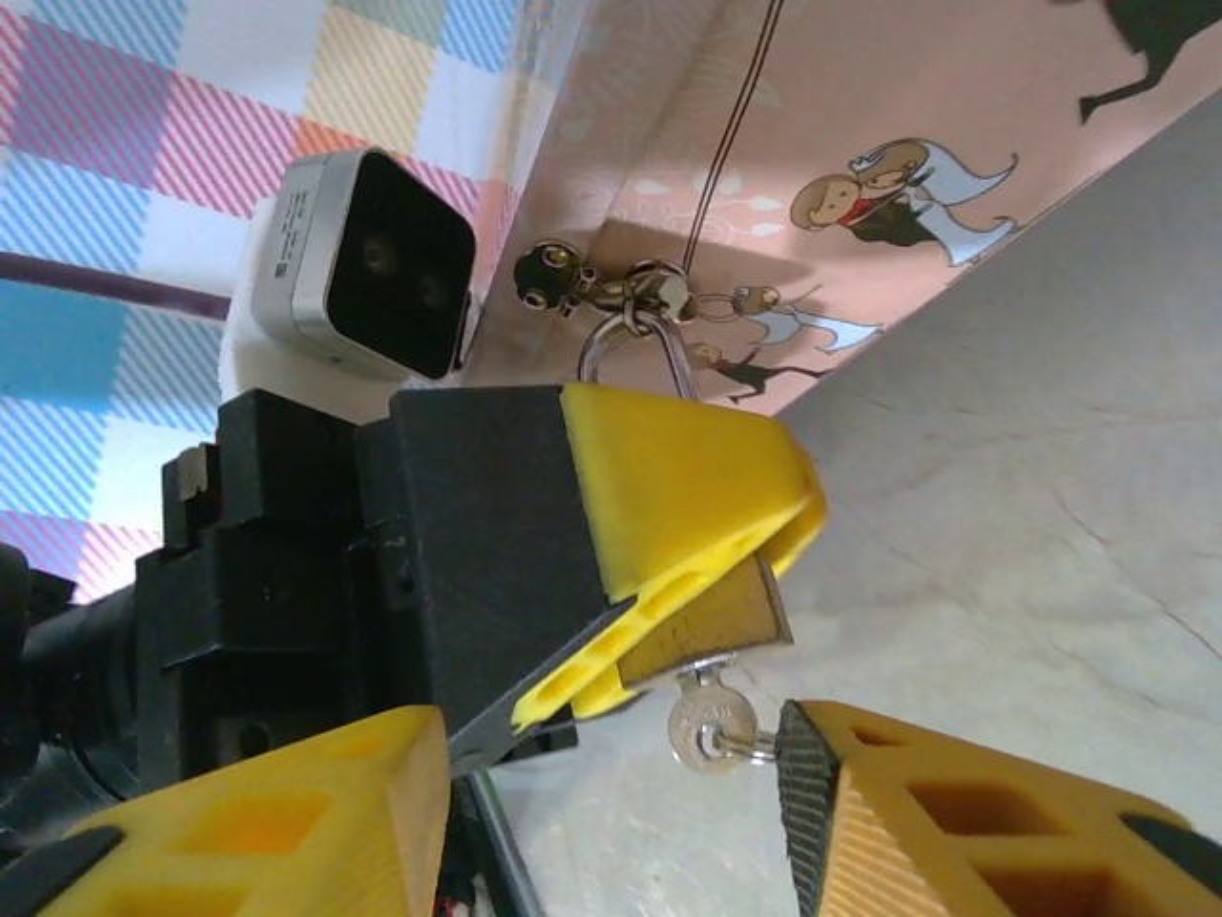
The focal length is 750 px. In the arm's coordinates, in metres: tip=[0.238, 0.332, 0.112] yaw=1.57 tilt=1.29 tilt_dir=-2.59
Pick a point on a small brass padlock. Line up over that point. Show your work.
Small brass padlock: at (724, 627)
Going straight down, the gripper lands at: (1096, 778)
Error right in the image ~ -0.009 m
Error up in the image ~ 0.021 m
Image right, in the arm's axes = (cos(yaw), sin(yaw)) = (cos(1.57), sin(1.57)) = (0.001, 1.000)
Image up, in the arm's axes = (-sin(yaw), cos(yaw)) = (-1.000, 0.001)
Move = error right * image right + error up * image up = -0.009 * (0.001, 1.000) + 0.021 * (-1.000, 0.001) = (-0.021, -0.009) m
Target = tip + move = (0.238, 0.332) + (-0.021, -0.009) = (0.217, 0.323) m
Distance to move = sqrt((-0.021)**2 + (-0.009)**2) = 0.023 m
Lined up before the move (within 0.02 m)? 0.023 >= 0.02, so no
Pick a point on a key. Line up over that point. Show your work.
Key: at (707, 726)
Going straight down, the gripper lands at: (1096, 778)
Error right in the image ~ -0.018 m
Error up in the image ~ 0.007 m
Image right, in the arm's axes = (cos(yaw), sin(yaw)) = (cos(1.57), sin(1.57)) = (0.001, 1.000)
Image up, in the arm's axes = (-sin(yaw), cos(yaw)) = (-1.000, 0.001)
Move = error right * image right + error up * image up = -0.018 * (0.001, 1.000) + 0.007 * (-1.000, 0.001) = (-0.007, -0.018) m
Target = tip + move = (0.238, 0.332) + (-0.007, -0.018) = (0.231, 0.314) m
Distance to move = sqrt((-0.007)**2 + (-0.018)**2) = 0.019 m
Lined up before the move (within 0.02 m)? 0.019 < 0.02, so yes
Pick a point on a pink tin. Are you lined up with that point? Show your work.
Pink tin: at (917, 172)
Going straight down, the gripper lands at: (1096, 778)
Error right in the image ~ 0.034 m, after correcting for the viewing angle (in raw pixels, the point is left of the landing spot)
Error up in the image ~ 0.091 m
Image right, in the arm's axes = (cos(yaw), sin(yaw)) = (cos(1.57), sin(1.57)) = (0.001, 1.000)
Image up, in the arm's axes = (-sin(yaw), cos(yaw)) = (-1.000, 0.001)
Move = error right * image right + error up * image up = 0.034 * (0.001, 1.000) + 0.091 * (-1.000, 0.001) = (-0.091, 0.034) m
Target = tip + move = (0.238, 0.332) + (-0.091, 0.034) = (0.147, 0.366) m
Distance to move = sqrt((-0.091)**2 + 0.034**2) = 0.097 m
Lined up (within 0.02 m)? 0.097 >= 0.02, so no
